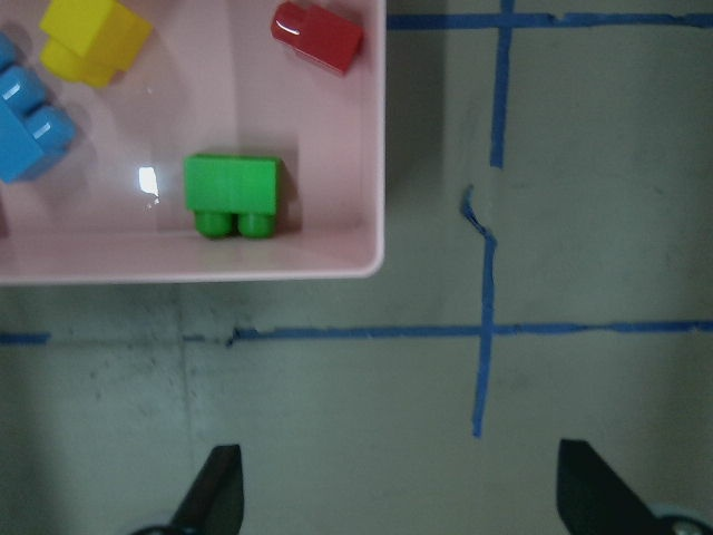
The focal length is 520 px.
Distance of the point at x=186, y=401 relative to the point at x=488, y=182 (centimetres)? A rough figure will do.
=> Looks like 31 centimetres.
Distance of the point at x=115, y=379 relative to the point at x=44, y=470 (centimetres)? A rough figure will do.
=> Looks like 12 centimetres.
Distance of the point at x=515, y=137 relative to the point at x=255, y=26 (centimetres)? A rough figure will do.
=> Looks like 21 centimetres.
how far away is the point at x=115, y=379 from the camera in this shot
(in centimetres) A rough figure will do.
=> The point at x=115, y=379 sits about 44 centimetres away.
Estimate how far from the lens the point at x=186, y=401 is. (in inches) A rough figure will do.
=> 17 inches.
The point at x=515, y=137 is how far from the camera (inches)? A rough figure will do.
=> Looks like 15 inches.
